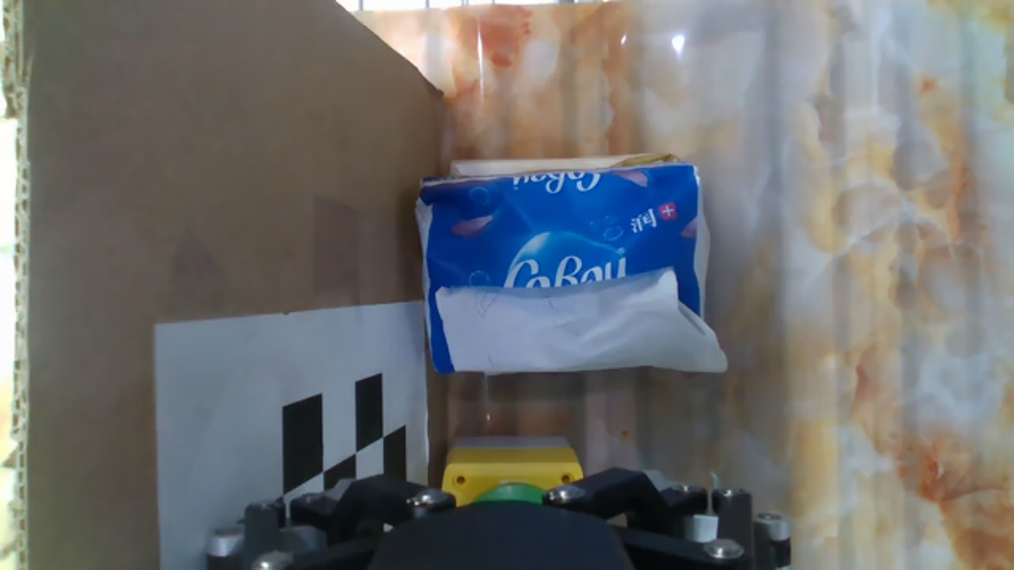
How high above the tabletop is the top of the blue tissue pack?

It reaches 88mm.

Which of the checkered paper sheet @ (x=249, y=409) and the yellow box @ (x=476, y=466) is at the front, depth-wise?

That's the checkered paper sheet.

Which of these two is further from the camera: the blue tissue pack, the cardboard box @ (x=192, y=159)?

The blue tissue pack is further away.

